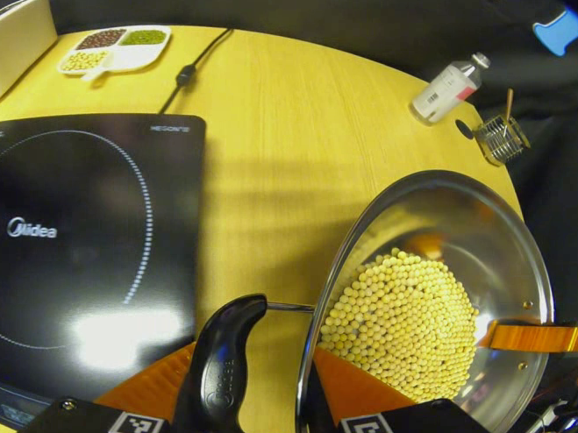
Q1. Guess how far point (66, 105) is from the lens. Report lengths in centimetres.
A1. It's roughly 17.2 cm from the lens.

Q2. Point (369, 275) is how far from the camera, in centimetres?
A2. 17.6 cm from the camera.

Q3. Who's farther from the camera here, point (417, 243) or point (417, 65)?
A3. I think point (417, 65).

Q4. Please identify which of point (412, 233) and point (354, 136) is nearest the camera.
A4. Going with point (412, 233).

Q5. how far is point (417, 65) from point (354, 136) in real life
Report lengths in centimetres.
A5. Just about 30.6 cm.

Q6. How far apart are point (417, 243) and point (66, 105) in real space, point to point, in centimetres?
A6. roughly 31.9 cm

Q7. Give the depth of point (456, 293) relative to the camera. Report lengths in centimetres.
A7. I'd estimate 19.0 cm.

